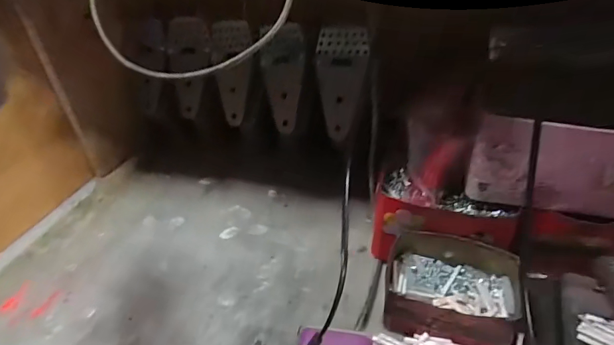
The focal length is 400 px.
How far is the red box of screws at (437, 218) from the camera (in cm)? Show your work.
Edges: (373, 212), (516, 224)
Real span ≈ 14.8 cm
Span in the image = √((516 - 373)² + (224 - 212)²) = 144 px
Depth = focal length · real span / span in the image = 400 · 14.8 / 144 = 41.1 cm
